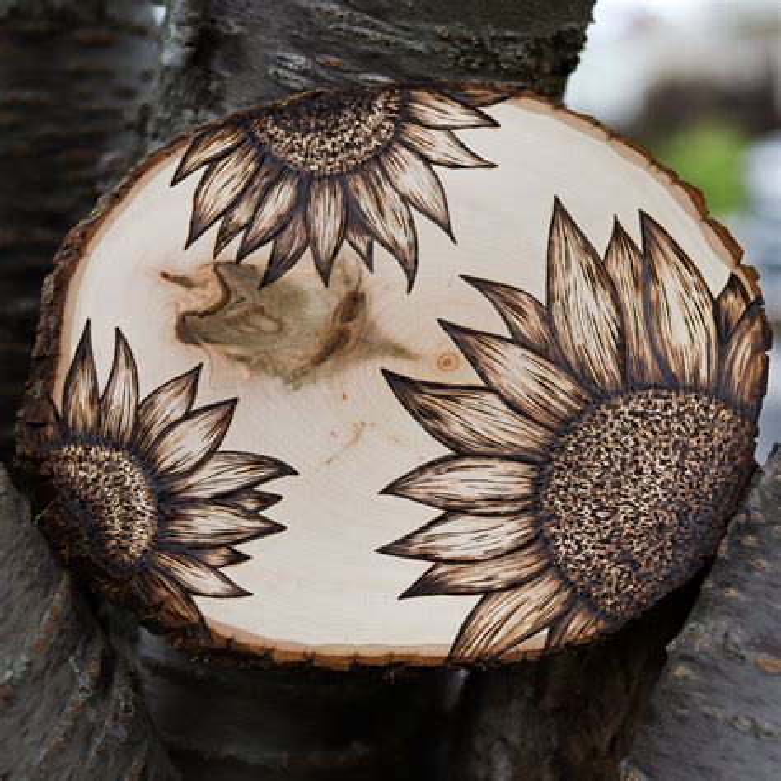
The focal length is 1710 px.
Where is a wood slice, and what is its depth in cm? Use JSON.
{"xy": [396, 383], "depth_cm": 63.8}
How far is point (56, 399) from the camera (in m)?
0.629
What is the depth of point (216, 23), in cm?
71.5
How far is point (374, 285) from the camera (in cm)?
63.7
